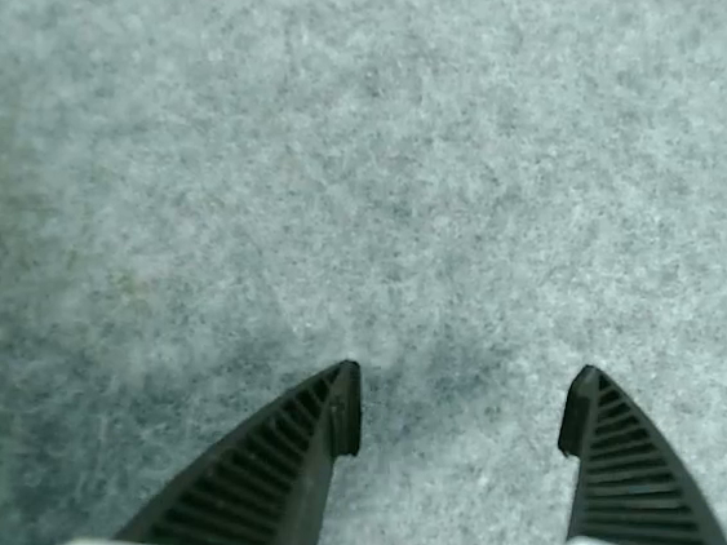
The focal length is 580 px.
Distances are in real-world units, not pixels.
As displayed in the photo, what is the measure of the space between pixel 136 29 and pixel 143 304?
2.86 inches

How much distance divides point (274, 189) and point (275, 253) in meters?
0.017

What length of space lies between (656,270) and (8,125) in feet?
0.552

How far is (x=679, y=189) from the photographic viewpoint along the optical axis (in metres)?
0.162

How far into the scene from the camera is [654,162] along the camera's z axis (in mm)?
163

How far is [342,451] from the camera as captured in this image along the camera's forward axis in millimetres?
115

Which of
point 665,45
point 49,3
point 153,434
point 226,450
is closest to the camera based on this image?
point 226,450

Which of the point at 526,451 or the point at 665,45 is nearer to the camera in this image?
the point at 526,451

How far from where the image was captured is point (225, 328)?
138 mm

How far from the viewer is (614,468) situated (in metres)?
0.088

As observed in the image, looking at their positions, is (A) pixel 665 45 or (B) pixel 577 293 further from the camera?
(A) pixel 665 45

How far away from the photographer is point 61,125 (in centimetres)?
14.5

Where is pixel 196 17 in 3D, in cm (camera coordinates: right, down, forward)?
(-4.4, -6.8, 15.7)

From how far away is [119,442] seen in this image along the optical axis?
0.425ft

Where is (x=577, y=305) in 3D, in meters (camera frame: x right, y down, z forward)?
(0.056, 0.009, 0.149)

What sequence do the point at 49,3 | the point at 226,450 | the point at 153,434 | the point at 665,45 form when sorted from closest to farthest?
the point at 226,450 → the point at 153,434 → the point at 49,3 → the point at 665,45

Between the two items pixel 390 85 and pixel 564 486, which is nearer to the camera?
pixel 564 486

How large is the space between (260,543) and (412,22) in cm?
14.0

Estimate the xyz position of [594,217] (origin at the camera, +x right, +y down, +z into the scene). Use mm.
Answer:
(63, -15, 156)

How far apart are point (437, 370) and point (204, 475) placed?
67mm

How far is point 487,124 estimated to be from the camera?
0.522 feet

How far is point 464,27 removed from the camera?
167 millimetres

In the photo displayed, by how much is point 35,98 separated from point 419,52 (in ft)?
0.324
